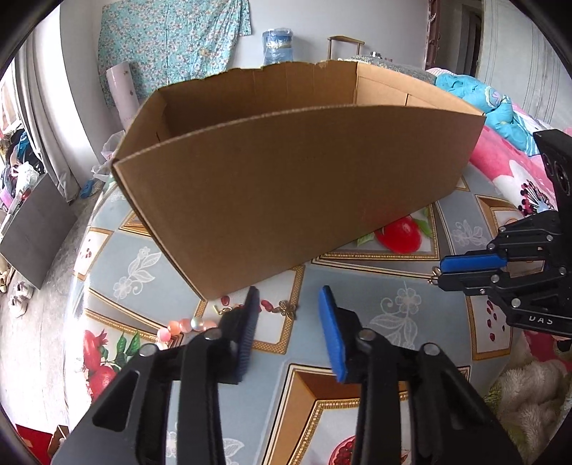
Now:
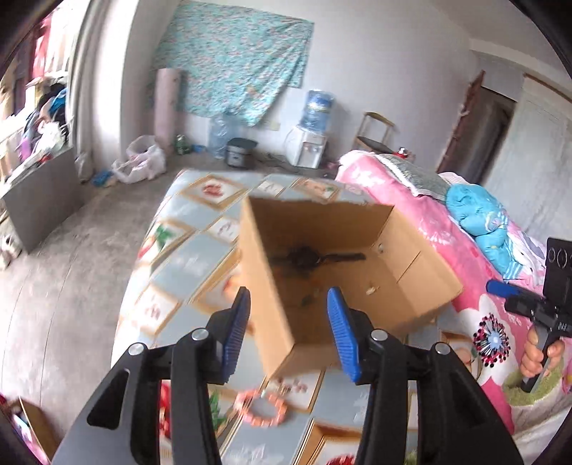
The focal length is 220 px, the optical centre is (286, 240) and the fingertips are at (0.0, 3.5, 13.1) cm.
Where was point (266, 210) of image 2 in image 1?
[186, 96]
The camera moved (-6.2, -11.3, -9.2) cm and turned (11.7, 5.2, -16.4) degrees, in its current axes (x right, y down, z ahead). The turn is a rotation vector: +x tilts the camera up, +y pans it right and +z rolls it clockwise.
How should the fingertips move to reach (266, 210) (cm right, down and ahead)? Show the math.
Match in image 1: (186, 96)
Lens distortion: too large to triangulate
Estimated depth: about 31.2 cm
Right of the camera = (x - centre x) * depth / focal length = (266 - 286) * 31.2 / 220 = -2.8 cm
Down from the camera = (y - centre y) * depth / focal length = (210 - 240) * 31.2 / 220 = -4.3 cm
Offset = (right, down, depth) - fingertips = (-2.8, -4.3, 31.2) - (0.0, 3.5, 13.1) = (-2.8, -7.8, 18.1) cm
Is that point where the fingertips would close? no
